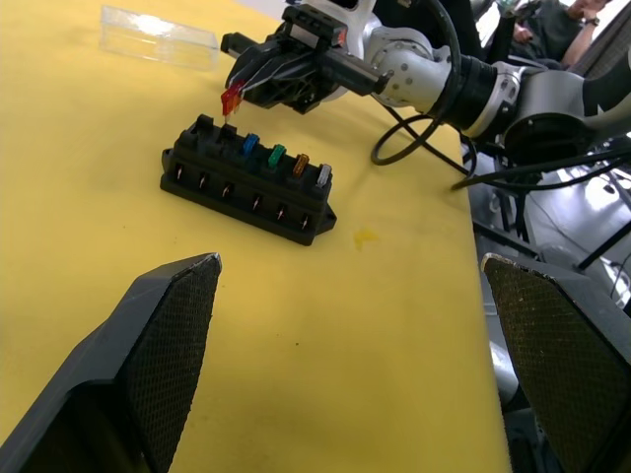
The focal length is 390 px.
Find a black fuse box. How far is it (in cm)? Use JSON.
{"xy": [220, 169], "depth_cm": 22.0}
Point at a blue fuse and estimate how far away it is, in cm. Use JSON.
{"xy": [250, 142], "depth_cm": 22.8}
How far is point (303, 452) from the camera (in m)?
0.150
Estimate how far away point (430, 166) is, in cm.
37.1
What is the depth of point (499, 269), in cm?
9.5
